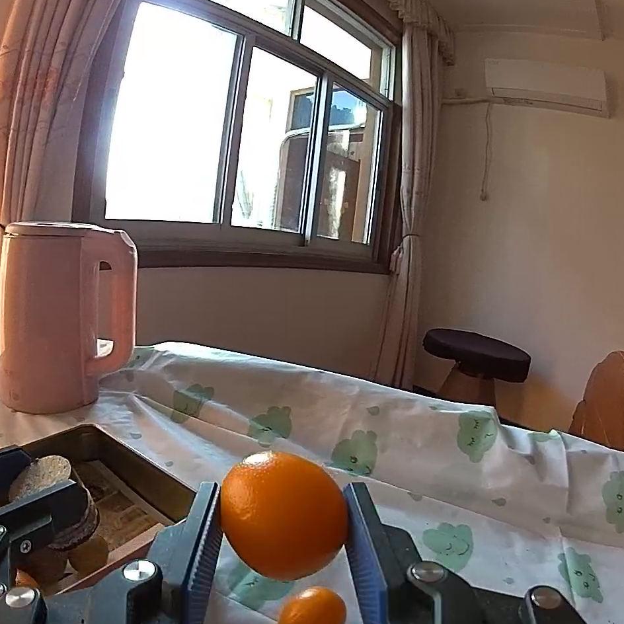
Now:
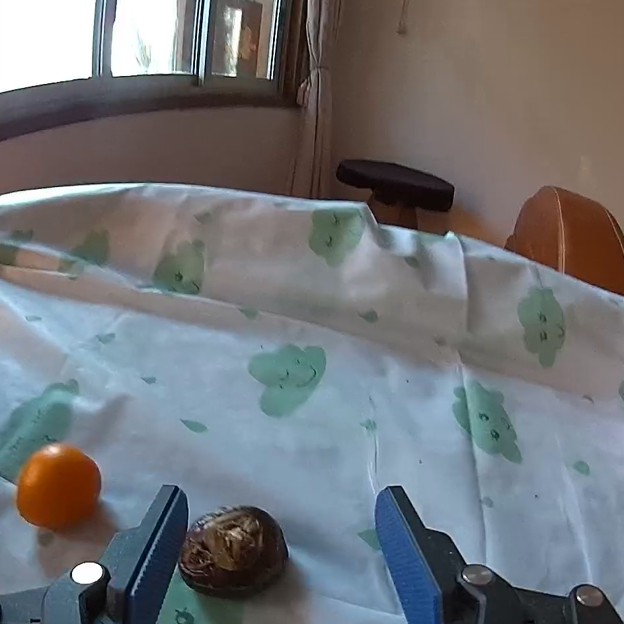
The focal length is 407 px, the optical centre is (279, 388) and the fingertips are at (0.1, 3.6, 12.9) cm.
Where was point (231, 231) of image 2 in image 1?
[397, 426]
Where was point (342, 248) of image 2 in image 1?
[480, 447]
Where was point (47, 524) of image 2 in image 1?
out of view
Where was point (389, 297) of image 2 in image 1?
[514, 487]
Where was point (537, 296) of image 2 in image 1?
[616, 479]
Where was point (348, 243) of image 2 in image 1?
[485, 444]
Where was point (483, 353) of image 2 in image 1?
[577, 527]
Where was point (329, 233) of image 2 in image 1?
[471, 435]
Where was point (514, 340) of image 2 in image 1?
[599, 515]
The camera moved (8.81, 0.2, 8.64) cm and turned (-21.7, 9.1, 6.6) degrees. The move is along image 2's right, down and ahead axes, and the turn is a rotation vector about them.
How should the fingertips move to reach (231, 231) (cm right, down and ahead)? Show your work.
Same point in image 1: (397, 426)
Lens distortion: too large to triangulate
Depth by eye ≈ 30.2 cm
Right of the camera ≈ -3.7 cm
Down from the camera ≈ -12.5 cm
From the fingertips = (right, down, depth) - fingertips = (-3.7, -12.5, 30.2) - (0.1, 3.6, 12.9) = (-3.8, -16.1, 17.3) cm
Would closing now pinch that exact spot? no
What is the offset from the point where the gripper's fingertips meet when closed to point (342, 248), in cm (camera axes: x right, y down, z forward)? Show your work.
Same point in image 1: (480, 447)
Lens distortion: too large to triangulate
Depth by eye ≈ 28.9 cm
Right of the camera ≈ 4.7 cm
Down from the camera ≈ -10.5 cm
From the fingertips = (right, down, depth) - fingertips = (4.7, -10.5, 28.9) - (0.1, 3.6, 12.9) = (4.6, -14.1, 16.0) cm
Would closing now pinch that exact spot? no
